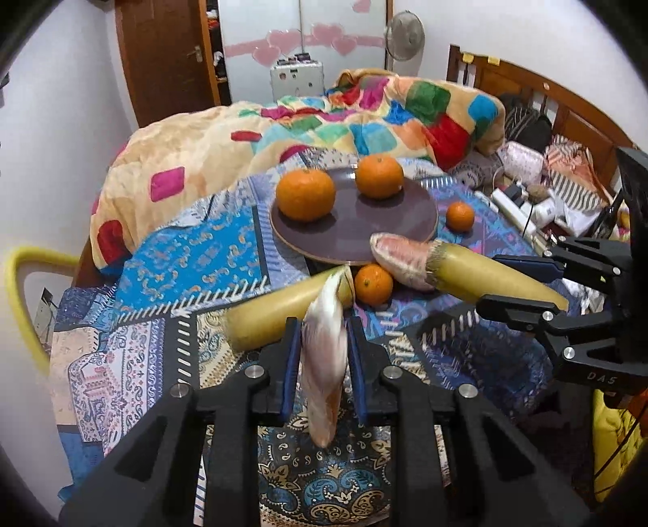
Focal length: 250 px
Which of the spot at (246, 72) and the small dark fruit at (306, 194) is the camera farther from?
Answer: Not in frame.
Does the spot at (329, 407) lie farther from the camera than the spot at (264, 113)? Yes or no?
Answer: No.
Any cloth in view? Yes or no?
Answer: Yes.
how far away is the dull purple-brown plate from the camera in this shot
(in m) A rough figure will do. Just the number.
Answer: 0.27
